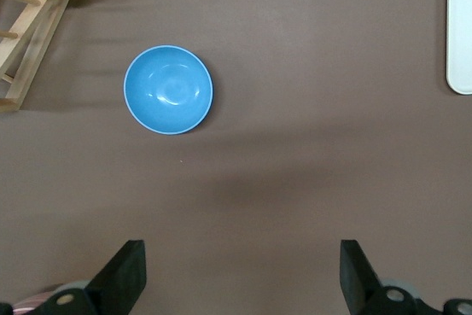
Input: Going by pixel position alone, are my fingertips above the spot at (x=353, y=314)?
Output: yes
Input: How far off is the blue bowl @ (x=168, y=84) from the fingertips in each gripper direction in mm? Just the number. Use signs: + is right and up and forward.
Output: (-147, +90, +381)
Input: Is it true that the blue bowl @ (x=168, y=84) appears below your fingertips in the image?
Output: no
